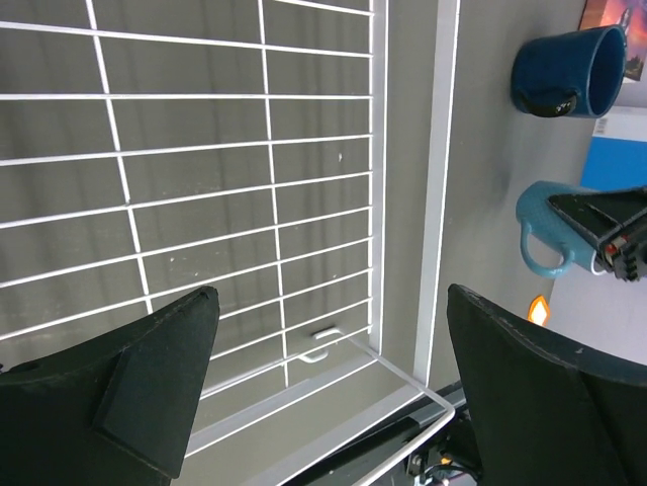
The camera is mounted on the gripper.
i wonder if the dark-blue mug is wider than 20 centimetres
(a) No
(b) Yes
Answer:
a
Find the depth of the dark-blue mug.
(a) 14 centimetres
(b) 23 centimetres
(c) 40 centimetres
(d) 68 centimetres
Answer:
c
